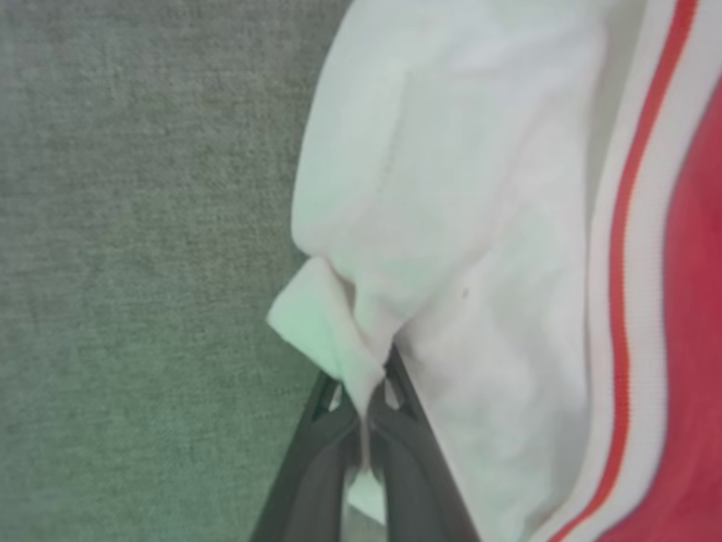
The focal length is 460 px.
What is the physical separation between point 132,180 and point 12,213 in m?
0.02

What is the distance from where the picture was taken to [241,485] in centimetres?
10.1

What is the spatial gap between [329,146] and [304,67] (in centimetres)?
1.8

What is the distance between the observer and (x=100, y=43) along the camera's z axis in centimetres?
8.5

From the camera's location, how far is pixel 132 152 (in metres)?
0.09

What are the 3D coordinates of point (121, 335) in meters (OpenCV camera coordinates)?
(-0.048, 0.013, 0.092)

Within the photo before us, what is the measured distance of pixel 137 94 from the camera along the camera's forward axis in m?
0.09

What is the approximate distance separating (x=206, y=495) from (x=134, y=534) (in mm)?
18

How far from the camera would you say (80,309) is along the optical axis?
3.55 inches

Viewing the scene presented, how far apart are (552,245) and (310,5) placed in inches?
2.74

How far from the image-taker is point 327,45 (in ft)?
0.30

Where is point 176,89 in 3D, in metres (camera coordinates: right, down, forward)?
(-0.036, -0.035, 0.088)

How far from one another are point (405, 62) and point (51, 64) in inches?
2.62

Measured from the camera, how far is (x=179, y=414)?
3.79 inches

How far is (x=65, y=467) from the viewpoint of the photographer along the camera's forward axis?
3.71 inches

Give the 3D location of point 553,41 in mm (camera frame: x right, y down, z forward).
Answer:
(38, -46, 88)

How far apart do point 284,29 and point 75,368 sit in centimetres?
8.0

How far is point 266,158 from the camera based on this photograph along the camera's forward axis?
0.302 feet
